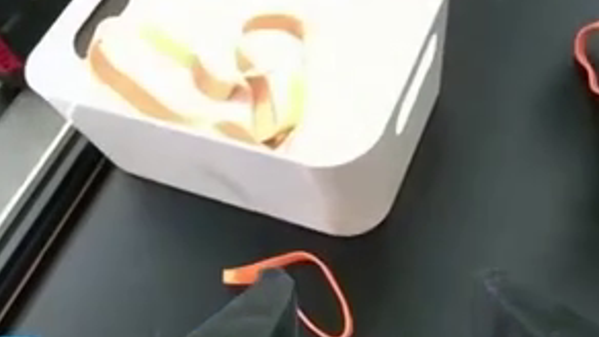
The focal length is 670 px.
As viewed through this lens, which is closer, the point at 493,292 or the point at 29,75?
the point at 493,292

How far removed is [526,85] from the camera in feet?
1.227

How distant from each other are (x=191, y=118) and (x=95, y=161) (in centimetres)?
6.6

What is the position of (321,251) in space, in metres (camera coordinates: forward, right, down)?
(0.344, 0.012, 0.043)

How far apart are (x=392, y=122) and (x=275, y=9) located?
144 millimetres

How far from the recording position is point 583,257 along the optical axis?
0.312m

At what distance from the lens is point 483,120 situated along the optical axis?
0.368 metres

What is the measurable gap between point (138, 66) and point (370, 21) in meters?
0.136

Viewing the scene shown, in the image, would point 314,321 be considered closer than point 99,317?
Yes

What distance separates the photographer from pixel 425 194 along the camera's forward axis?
0.350 meters

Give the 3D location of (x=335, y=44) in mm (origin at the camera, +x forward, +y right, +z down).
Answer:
(393, 22, -73)

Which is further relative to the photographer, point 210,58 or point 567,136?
point 210,58

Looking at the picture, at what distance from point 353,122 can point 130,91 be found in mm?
129

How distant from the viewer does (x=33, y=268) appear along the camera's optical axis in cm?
37.7

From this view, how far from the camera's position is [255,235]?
14.11 inches

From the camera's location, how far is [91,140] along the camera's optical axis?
1.317 ft

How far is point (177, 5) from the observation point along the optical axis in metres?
0.404

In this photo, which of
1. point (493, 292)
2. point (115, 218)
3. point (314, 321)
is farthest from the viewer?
point (115, 218)

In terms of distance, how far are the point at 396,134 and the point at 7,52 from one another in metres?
1.517

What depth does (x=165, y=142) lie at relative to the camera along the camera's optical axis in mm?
330

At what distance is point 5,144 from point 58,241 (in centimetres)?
137.3

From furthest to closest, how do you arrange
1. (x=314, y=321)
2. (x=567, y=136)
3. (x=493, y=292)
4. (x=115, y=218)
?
(x=115, y=218) > (x=567, y=136) > (x=314, y=321) > (x=493, y=292)

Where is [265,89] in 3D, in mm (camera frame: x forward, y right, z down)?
(398, -20, -47)
